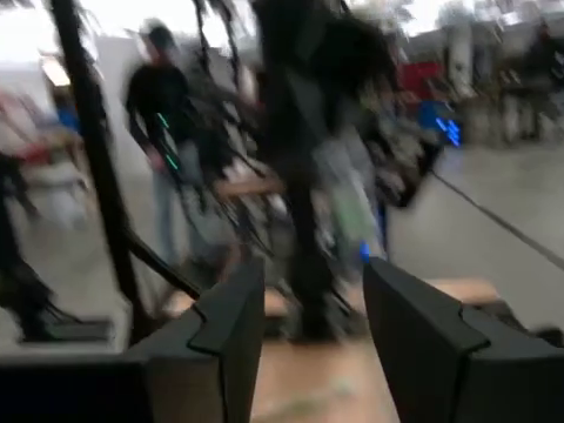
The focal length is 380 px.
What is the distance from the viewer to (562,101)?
5087mm

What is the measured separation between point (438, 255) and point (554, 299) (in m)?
0.791

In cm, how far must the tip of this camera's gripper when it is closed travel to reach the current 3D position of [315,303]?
65.0

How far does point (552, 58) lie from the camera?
4.947 meters

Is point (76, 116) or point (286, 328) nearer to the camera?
point (76, 116)

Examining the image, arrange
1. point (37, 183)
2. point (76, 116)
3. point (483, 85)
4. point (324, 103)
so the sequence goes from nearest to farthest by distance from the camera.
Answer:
1. point (324, 103)
2. point (76, 116)
3. point (37, 183)
4. point (483, 85)

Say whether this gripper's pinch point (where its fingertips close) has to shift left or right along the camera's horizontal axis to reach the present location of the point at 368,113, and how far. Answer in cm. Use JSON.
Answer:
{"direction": "right", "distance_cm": 4.5}

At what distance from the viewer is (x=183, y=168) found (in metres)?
2.234

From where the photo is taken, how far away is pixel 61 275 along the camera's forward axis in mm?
3143

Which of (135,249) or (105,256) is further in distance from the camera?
(105,256)

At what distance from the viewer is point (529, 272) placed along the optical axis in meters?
2.453

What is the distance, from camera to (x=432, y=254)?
2852 millimetres

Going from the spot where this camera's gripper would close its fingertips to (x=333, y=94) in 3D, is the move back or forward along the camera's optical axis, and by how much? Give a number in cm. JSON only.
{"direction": "forward", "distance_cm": 13.6}

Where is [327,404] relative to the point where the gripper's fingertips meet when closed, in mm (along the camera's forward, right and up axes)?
(480, 59, -281)

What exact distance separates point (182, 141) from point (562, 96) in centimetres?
531.2

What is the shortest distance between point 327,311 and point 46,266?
342.3 centimetres

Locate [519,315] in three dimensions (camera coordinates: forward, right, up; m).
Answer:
(2.056, 1.294, -0.565)

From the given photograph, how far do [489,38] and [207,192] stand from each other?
16.693ft

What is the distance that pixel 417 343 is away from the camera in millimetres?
74

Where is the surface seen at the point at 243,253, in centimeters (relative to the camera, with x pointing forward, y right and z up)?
(212.8, -21.3, -23.1)

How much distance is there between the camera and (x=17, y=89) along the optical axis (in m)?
4.316

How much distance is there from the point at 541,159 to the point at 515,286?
11.451 feet

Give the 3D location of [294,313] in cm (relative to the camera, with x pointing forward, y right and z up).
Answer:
(77.8, 2.5, -20.7)

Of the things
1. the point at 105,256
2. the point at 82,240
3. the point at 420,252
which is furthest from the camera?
the point at 82,240

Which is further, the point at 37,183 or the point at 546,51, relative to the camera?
the point at 546,51

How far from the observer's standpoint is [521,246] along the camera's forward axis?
279.5 centimetres

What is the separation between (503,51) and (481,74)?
388 millimetres
